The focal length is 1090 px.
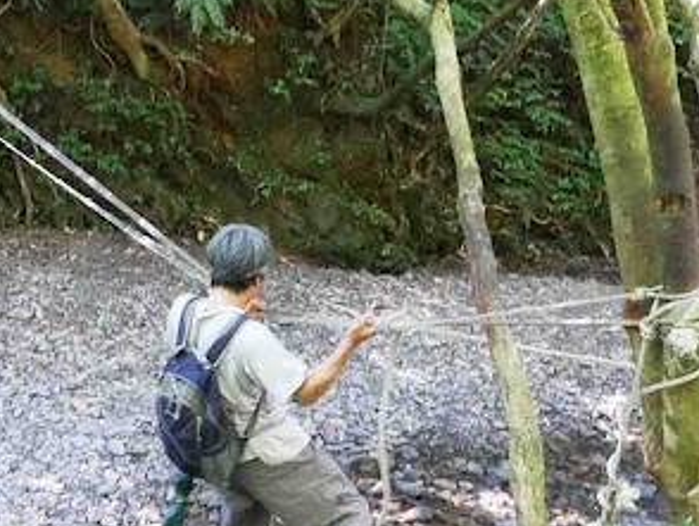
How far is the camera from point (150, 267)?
7746 millimetres

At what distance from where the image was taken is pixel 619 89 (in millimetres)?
2433

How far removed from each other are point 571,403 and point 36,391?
10.2 ft

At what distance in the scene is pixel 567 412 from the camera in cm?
645

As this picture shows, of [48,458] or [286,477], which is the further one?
[48,458]

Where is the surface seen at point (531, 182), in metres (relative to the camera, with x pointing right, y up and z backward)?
(1.65, 0.74, -10.48)

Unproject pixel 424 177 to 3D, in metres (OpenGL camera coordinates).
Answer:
(0.64, 0.75, -9.86)

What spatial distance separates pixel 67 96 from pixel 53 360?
3270mm

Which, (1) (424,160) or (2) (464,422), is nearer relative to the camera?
(2) (464,422)

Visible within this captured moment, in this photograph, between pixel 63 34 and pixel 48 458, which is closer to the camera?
pixel 48 458

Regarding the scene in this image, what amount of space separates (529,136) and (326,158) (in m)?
2.40

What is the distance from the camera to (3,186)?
322 inches

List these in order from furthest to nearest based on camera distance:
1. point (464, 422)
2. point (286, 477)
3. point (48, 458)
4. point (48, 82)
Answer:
point (48, 82)
point (464, 422)
point (48, 458)
point (286, 477)

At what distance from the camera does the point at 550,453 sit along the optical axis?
5818 millimetres

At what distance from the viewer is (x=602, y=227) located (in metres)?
10.9

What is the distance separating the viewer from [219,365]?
2.97m

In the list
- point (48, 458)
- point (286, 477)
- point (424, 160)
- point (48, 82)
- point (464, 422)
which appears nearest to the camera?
point (286, 477)

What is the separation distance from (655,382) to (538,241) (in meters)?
8.08

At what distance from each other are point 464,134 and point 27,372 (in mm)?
3336

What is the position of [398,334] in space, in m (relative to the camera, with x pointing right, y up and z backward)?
(0.12, -0.18, -2.78)

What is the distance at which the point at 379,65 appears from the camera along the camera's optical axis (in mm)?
9548

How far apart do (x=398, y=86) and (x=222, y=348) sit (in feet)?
21.7

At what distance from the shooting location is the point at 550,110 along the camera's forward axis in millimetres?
10709
